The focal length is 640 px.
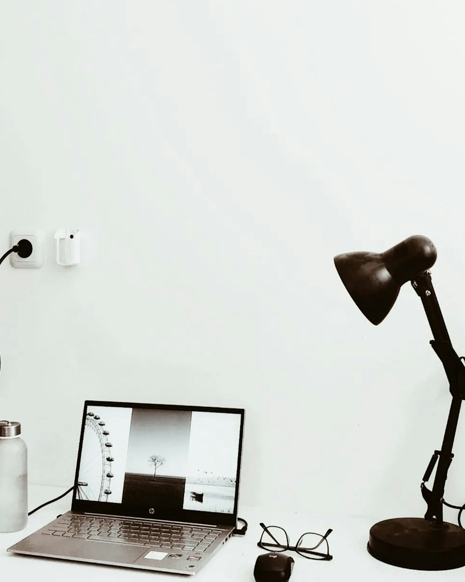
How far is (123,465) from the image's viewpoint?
119 centimetres

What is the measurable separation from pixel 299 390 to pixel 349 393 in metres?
0.09

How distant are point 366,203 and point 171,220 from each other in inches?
15.2

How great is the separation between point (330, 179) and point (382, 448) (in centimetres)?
51

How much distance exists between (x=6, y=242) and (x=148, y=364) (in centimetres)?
42

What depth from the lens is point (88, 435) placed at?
1232 millimetres

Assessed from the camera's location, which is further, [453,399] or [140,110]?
[140,110]

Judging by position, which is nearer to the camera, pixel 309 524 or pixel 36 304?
pixel 309 524

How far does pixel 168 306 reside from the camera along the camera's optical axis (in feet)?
4.24

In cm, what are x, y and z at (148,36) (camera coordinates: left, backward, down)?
(17, -128, -51)

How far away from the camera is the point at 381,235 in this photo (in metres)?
1.18

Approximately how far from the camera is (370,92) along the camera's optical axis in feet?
3.87

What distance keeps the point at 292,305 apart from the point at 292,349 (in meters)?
0.08

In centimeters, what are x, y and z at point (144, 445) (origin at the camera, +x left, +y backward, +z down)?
(17, -120, 29)

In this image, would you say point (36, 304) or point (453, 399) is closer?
point (453, 399)

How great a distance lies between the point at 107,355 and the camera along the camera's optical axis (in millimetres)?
1331

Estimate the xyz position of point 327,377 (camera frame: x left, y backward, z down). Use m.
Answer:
(-0.18, -1.22, 0.17)

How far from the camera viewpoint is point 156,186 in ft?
4.23

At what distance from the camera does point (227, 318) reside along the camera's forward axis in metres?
1.26

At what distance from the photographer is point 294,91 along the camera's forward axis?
3.98 feet

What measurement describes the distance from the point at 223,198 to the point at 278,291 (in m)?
0.21
